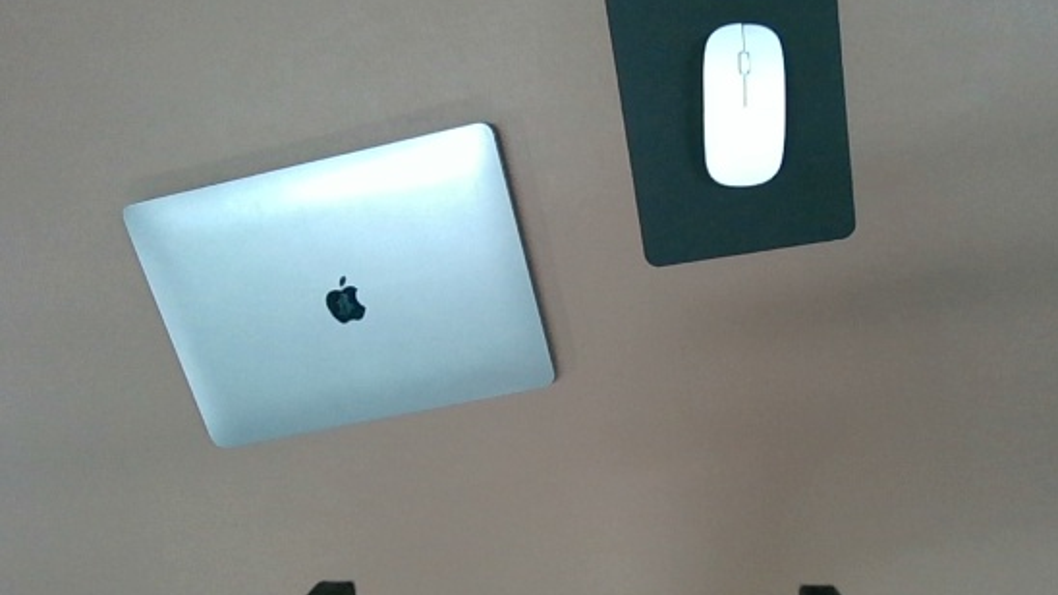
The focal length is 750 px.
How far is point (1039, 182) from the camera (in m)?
0.57
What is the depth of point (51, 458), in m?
0.66
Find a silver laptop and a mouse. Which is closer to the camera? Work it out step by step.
Silver laptop: at (350, 288), depth ≈ 59.6 cm
Mouse: at (744, 56), depth ≈ 52.7 cm
Comparison: 52.7 < 59.6
Closer: mouse
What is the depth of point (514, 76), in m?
0.56
